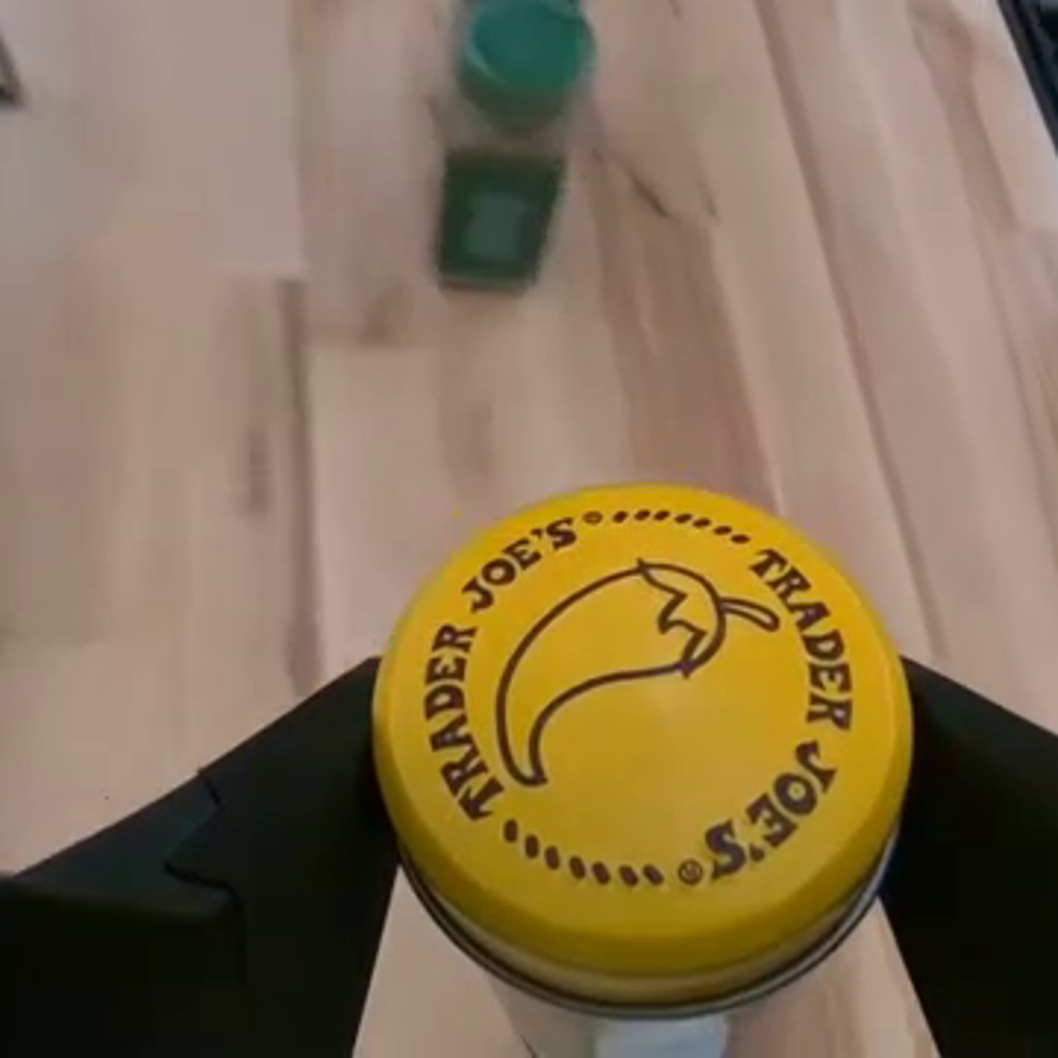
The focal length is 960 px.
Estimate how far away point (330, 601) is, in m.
0.33
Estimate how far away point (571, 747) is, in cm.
7.9
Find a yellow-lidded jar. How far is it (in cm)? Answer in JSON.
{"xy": [645, 703], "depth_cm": 8.1}
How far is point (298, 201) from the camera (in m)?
0.38
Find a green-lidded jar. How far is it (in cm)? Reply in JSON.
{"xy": [527, 45], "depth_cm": 28.7}
